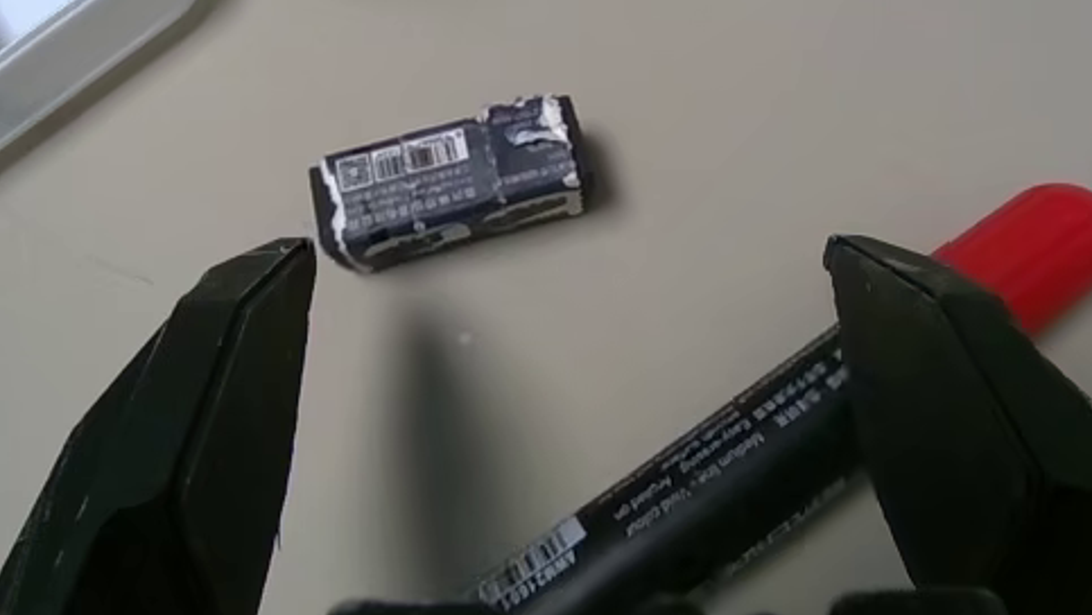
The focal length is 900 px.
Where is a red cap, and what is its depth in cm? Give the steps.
Position in the image: (1041, 252)
Edges: (1003, 206), (1075, 302)
Span in the image = √((1075 - 1003)² + (302 - 206)²) = 120 px
Real span ≈ 1.7 cm
Depth = focal length × real span / span in the image = 900 × 1.7 / 120 = 12.8 cm
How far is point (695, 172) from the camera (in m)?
0.140
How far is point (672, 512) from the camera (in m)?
0.118
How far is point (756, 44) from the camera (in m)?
0.145
